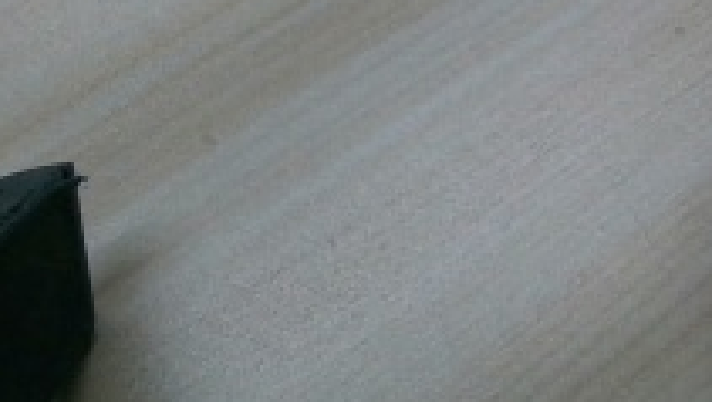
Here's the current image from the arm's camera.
Could you estimate how far the point at [676, 45] is from the camera?
Depth: 11.3 cm.
Tell me the distance from the viewpoint to the point at [578, 309].
About 9.7 cm.
Estimate the camera's range to the point at [48, 255].
Somewhere near 7.7 cm.
camera to the point at [291, 82] distance pls
It's 11.1 cm away.
